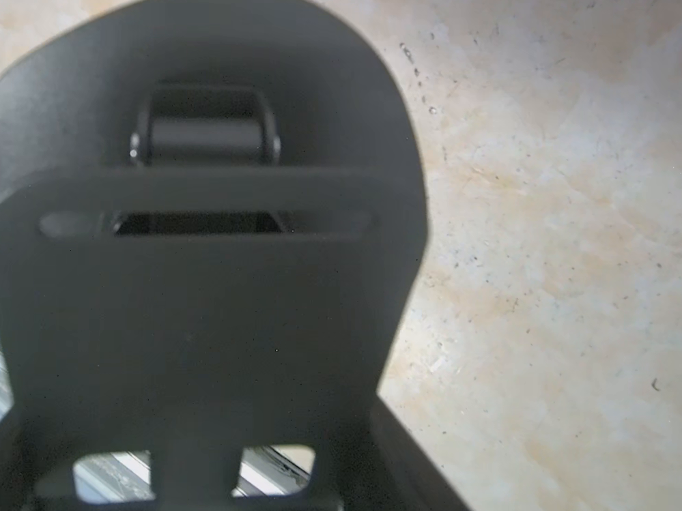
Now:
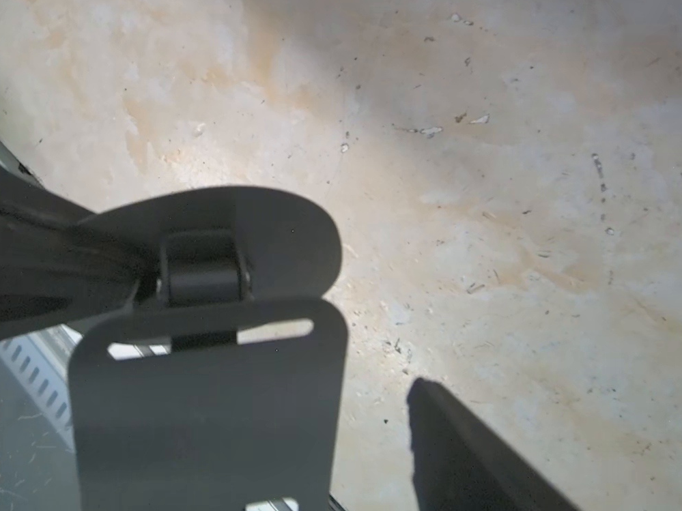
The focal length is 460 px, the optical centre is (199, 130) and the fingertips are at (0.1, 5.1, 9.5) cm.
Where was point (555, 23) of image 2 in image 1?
out of view
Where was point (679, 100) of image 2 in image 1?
out of view
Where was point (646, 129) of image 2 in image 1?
[437, 8]
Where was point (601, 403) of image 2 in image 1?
[469, 274]
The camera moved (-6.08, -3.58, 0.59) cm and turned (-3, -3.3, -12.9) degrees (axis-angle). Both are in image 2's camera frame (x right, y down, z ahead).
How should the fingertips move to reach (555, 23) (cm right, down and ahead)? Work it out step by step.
Same point in image 1: out of view, so can't triangulate
Depth ≈ 20.7 cm
Right of the camera ≈ 16.1 cm
Down from the camera ≈ -4.5 cm
Offset = (right, down, depth) − fingertips = (16.1, -4.5, 20.7) − (0.1, 5.1, 9.5) = (16.0, -9.6, 11.2) cm
Between the fingers? no
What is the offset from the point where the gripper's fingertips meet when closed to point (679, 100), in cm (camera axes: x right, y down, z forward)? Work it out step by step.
Same point in image 1: out of view, so can't triangulate
Depth ≈ 19.2 cm
Right of the camera = (x − centre x) × depth ÷ focal length = (679 − 199) × 19.2 ÷ 460 = 20.0 cm
Down from the camera = (y − centre y) × depth ÷ focal length = (100 − 130) × 19.2 ÷ 460 = -1.3 cm
Offset = (right, down, depth) − fingertips = (20.0, -1.3, 19.2) − (0.1, 5.1, 9.5) = (19.9, -6.4, 9.7) cm
Between the fingers? no
